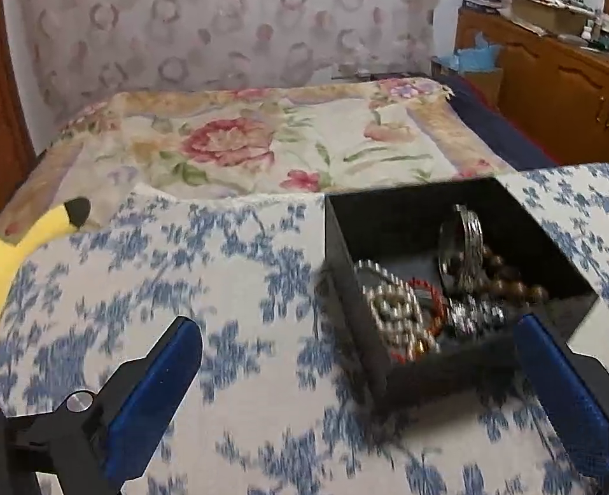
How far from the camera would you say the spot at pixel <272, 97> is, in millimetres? The spot at pixel <272, 97> sits about 1233 mm away.
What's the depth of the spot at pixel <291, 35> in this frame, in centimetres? The spot at pixel <291, 35> sits about 179.7 cm away.
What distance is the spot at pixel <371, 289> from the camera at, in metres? I'd estimate 0.256 m.
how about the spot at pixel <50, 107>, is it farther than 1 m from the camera Yes
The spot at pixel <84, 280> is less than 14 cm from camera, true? No
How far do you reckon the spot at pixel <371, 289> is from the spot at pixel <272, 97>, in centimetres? I'd say 111.8 cm.
